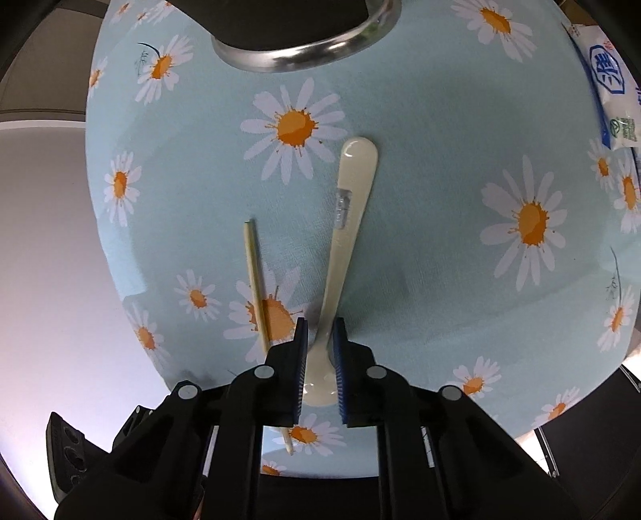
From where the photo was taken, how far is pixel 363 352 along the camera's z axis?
0.297 ft

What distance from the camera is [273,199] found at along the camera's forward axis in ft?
0.386

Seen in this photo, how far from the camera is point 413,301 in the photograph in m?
0.115

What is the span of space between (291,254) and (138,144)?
0.472ft

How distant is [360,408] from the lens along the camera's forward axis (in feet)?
0.206

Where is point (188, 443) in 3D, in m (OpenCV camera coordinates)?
(-0.034, 0.047, 0.045)

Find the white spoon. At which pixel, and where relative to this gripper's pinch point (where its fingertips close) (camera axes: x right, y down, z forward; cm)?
[348,223], offset (1.3, -5.5, -1.9)

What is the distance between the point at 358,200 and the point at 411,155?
0.033 meters

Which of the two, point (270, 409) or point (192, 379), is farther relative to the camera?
point (192, 379)

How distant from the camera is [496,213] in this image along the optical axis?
0.095 metres

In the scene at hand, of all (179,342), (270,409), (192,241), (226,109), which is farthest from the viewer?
(179,342)

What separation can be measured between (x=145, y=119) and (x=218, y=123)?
7.6 cm

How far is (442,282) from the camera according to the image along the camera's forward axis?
4.32 inches

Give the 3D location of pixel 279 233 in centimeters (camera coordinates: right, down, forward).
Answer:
(-2.0, -1.6, 12.1)

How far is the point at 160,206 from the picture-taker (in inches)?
5.29

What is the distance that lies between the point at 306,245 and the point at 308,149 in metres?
0.047

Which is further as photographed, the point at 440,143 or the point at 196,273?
the point at 196,273

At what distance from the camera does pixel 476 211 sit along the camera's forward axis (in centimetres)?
9.7
